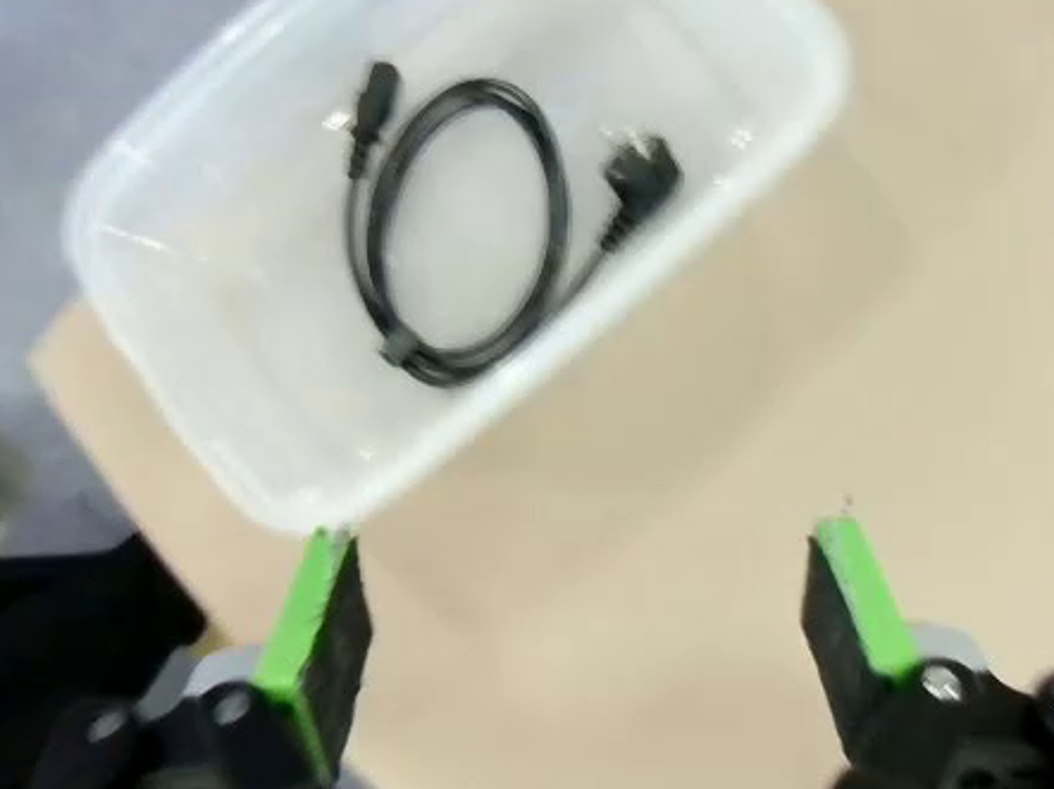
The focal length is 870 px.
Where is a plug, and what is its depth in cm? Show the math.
Position in the image: (645, 175)
Edge pixels: (607, 166), (652, 215)
Size in the image = √((652 − 607)² + (215 − 166)²) = 67 px
Real size ≈ 3.4 cm
Distance = focal length × real size ÷ size in the image = 870 × 3.4 ÷ 67 = 44.1 cm
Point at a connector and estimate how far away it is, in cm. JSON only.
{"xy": [375, 108], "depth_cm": 42.9}
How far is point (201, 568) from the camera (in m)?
0.45
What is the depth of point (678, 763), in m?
0.44
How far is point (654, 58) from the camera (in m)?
0.46
